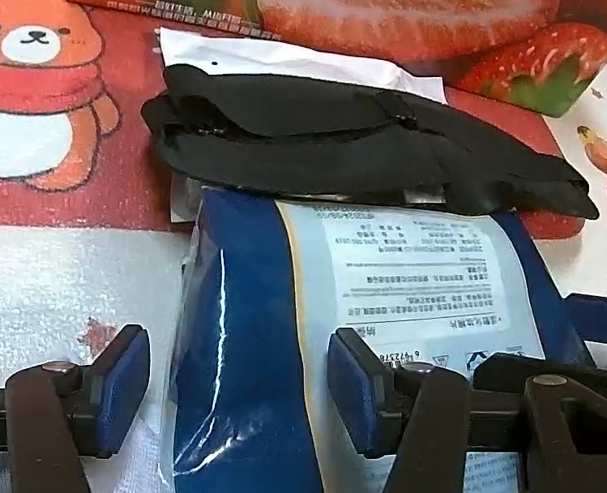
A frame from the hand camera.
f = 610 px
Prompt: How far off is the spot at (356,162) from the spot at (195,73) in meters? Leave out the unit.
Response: 0.068

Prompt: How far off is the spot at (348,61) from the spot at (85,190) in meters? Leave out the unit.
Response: 0.154

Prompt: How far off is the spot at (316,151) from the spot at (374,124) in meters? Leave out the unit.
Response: 0.032

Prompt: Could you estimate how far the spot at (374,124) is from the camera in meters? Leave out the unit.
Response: 0.237

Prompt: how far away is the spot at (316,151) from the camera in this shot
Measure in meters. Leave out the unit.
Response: 0.220

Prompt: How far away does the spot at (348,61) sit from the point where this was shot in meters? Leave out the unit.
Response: 0.296

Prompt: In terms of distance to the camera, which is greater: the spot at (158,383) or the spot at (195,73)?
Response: spot at (195,73)

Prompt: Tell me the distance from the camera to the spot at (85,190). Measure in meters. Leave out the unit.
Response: 0.208

